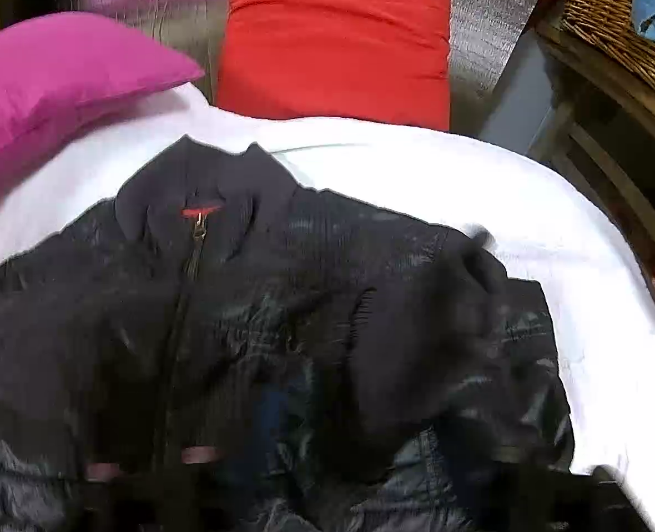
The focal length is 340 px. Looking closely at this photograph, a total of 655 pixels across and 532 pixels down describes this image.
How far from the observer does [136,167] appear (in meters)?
0.302

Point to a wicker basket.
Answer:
(615, 3)

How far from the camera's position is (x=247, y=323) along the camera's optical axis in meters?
0.213

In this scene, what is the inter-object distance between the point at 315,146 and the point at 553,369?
0.351 meters

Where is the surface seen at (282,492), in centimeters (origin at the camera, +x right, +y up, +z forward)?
(-2.6, -12.1, 15.5)

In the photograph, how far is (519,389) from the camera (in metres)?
0.192

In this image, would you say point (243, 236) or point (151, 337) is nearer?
point (151, 337)

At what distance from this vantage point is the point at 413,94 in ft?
1.761

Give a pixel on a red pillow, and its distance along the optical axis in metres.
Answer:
(339, 33), 0.510 metres

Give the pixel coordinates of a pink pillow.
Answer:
(18, 105)

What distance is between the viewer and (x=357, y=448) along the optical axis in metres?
0.169

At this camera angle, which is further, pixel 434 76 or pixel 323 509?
pixel 434 76

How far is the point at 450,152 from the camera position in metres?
0.449

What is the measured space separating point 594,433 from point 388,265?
26.2 cm

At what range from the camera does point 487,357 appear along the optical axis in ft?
0.663

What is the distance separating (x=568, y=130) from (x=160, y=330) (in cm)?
104.3

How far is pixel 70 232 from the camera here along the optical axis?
0.252 meters

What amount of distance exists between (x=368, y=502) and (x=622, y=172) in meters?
0.867

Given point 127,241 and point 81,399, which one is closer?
point 81,399

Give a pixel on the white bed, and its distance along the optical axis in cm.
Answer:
(545, 210), 40.3 cm

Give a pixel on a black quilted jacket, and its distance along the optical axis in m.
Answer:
(217, 344), 0.202 m

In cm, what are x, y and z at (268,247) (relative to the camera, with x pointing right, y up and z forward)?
(-4.5, 1.4, 26.1)
